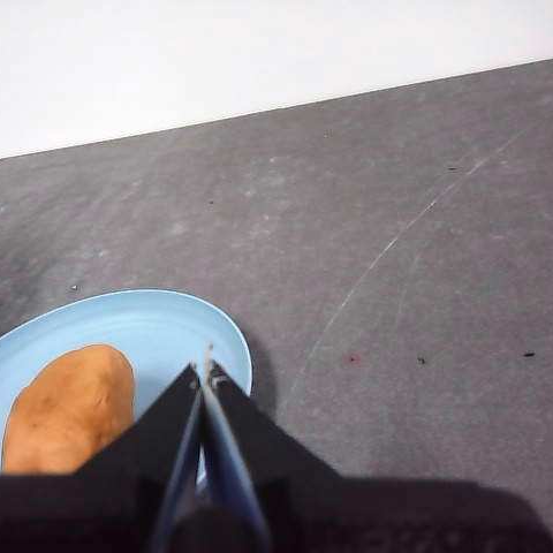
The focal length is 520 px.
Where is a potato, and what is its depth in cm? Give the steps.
Location: (75, 408)
Edge pixels: (2, 464), (129, 362)
Size in the image = √((129 − 2)² + (464 − 362)²) = 163 px
Actual size ≈ 7.8 cm
Depth = focal length × actual size / size in the image = 520 × 7.8 / 163 = 24.9 cm
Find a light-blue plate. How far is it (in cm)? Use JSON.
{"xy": [163, 328], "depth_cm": 35.3}
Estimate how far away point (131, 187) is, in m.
0.620
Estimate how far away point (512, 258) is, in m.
0.341
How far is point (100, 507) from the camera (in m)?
0.053
